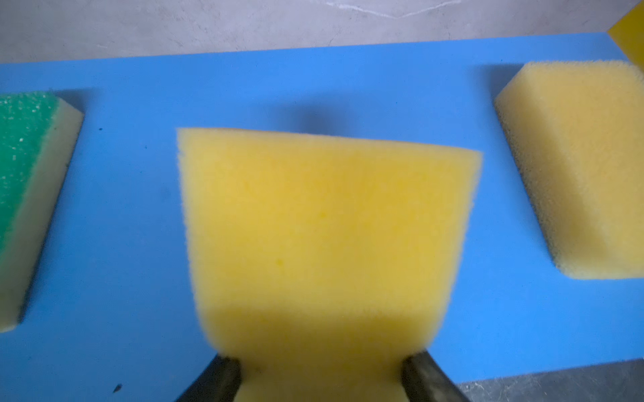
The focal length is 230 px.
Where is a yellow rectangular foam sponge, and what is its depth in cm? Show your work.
Position in the image: (569, 108)
Endpoints: (569, 62), (569, 275)
Apparent span = 275 - 62 = 213 px
Physical span ≈ 11.2 cm
Depth = focal length × physical span / apparent span = 230 × 11.2 / 213 = 12.1 cm
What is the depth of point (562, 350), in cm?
10.4
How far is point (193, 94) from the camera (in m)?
0.153
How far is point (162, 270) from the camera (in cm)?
11.3
